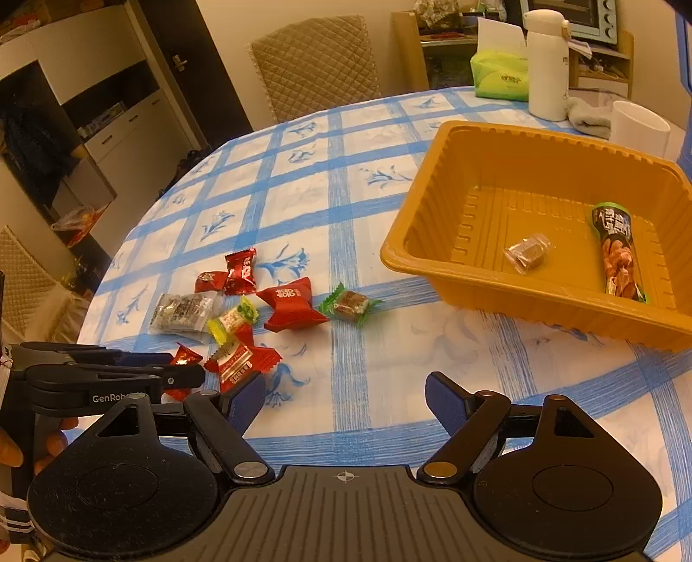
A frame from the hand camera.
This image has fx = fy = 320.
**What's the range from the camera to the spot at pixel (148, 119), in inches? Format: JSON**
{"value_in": 80.8}

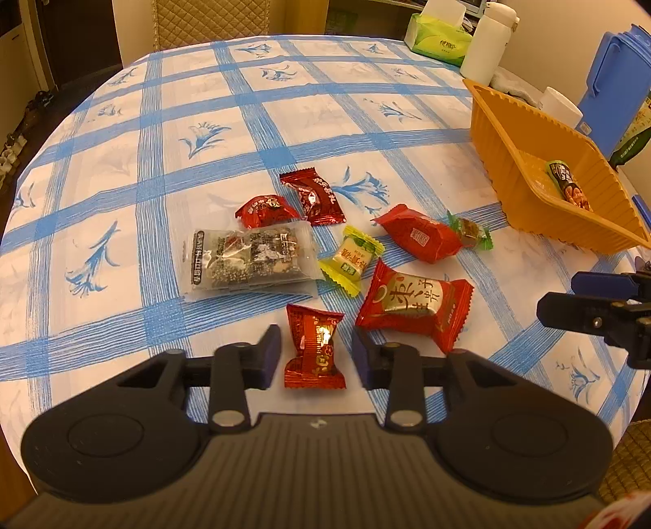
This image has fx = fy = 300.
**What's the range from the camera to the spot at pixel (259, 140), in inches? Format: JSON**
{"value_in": 10.6}

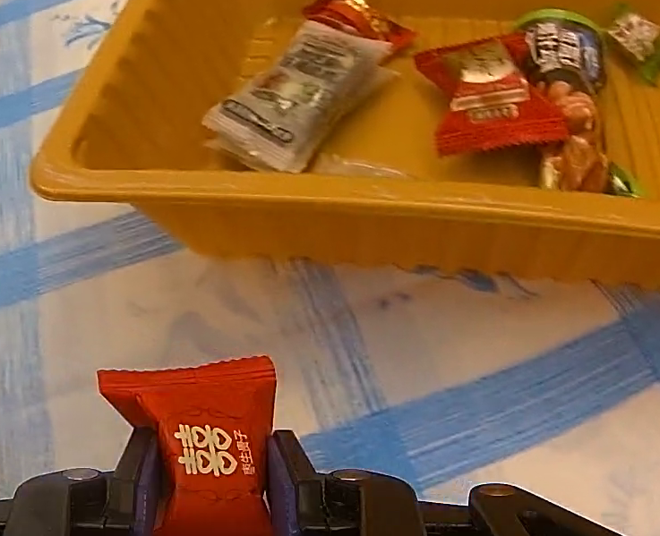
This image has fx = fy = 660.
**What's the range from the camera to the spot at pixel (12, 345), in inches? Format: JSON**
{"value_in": 9.3}

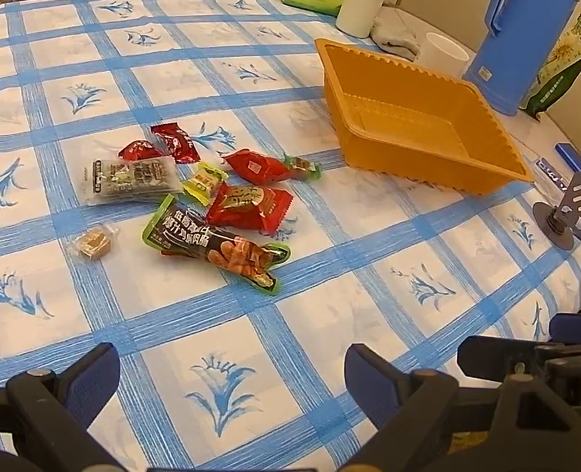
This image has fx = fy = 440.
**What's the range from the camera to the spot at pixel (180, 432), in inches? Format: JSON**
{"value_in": 10.5}

